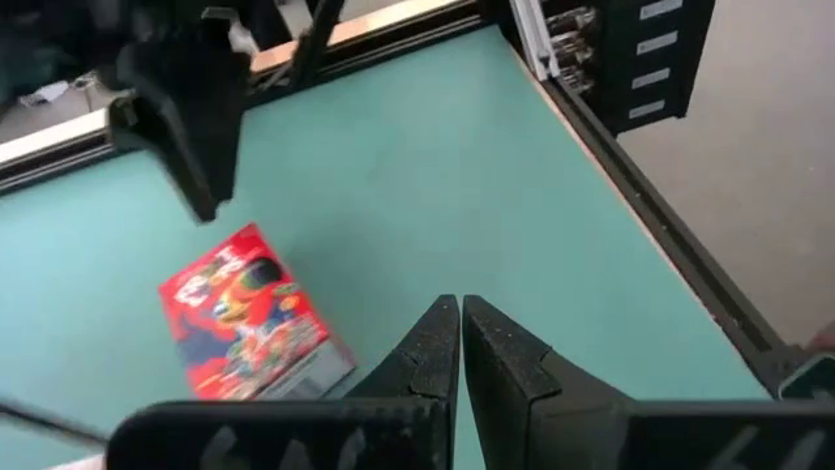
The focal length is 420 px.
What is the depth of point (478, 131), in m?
0.35
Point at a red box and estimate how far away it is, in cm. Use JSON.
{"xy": [248, 320], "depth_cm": 23.1}
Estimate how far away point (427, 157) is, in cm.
34.4
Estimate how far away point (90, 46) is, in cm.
21.1
